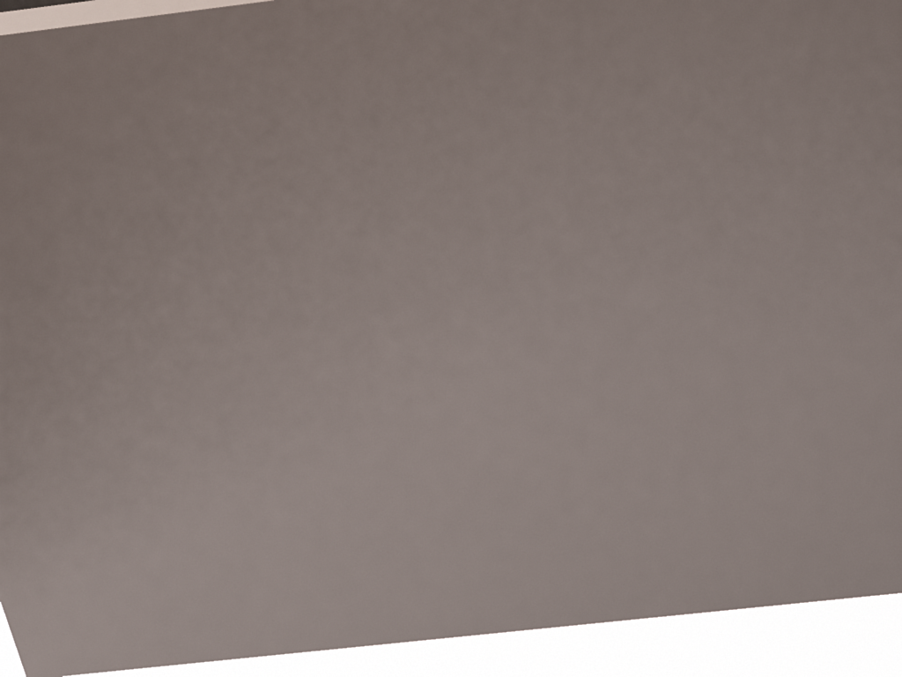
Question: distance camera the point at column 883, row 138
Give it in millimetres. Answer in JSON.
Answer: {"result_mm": 268}

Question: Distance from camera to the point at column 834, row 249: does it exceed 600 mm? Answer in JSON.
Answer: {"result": false}

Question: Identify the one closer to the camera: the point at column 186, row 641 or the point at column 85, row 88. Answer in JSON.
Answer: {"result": "point at column 85, row 88"}

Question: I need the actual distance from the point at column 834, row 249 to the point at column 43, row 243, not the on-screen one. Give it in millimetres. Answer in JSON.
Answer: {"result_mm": 121}

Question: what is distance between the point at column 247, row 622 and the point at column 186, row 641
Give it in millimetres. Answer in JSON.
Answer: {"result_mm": 12}

